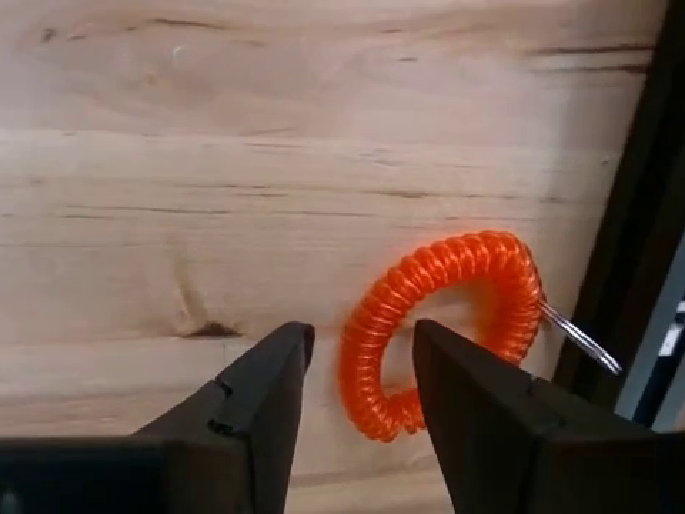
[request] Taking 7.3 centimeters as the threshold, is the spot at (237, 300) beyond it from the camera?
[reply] Yes
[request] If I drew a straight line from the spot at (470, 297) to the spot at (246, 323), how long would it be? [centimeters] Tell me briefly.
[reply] The 3D distance between the spot at (470, 297) and the spot at (246, 323) comes to 5.6 centimeters.
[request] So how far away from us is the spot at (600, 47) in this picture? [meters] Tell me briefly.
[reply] The spot at (600, 47) is at a depth of 0.099 meters.
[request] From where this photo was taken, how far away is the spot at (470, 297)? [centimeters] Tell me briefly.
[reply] The camera sees the spot at (470, 297) at a depth of 11.9 centimeters.
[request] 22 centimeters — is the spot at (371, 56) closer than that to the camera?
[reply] Yes
